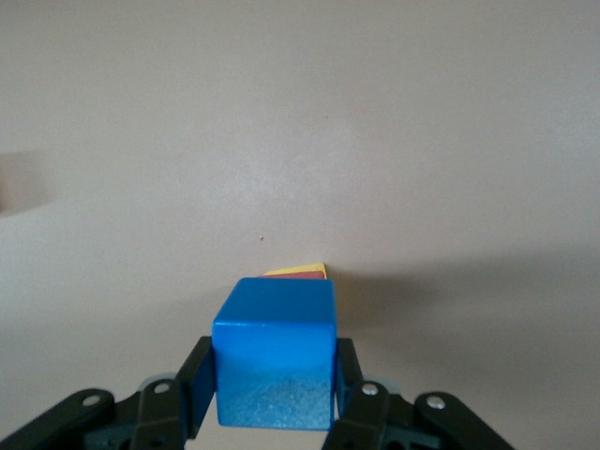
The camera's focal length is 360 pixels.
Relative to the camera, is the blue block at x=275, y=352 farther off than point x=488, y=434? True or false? true
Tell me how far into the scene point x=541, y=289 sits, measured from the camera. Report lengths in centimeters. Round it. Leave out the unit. 28
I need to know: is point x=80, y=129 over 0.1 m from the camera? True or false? true
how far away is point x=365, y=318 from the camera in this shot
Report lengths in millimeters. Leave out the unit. 298
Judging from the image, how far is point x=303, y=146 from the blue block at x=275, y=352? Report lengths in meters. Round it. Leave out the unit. 0.20
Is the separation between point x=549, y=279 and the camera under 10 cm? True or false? false
